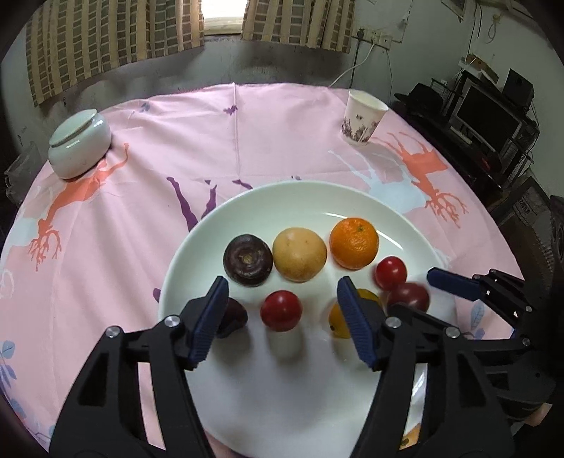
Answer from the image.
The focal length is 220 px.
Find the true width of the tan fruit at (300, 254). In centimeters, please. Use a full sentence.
The estimated width of the tan fruit at (300, 254) is 4.6 cm.
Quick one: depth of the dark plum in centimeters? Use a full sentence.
From where the picture was taken, the dark plum is about 13.8 cm away.
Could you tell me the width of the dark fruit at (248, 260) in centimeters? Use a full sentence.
The physical width of the dark fruit at (248, 260) comes out to 4.1 cm.
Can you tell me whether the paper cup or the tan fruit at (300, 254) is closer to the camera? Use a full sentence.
The paper cup and the tan fruit at (300, 254) differ in depth, and the closer of them is the tan fruit.
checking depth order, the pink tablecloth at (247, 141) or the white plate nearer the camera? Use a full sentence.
In the comparison between the pink tablecloth and the white plate, the closer to the camera is the white plate.
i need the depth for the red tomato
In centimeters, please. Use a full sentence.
The camera's distance to the red tomato comes out to 14.0 cm.
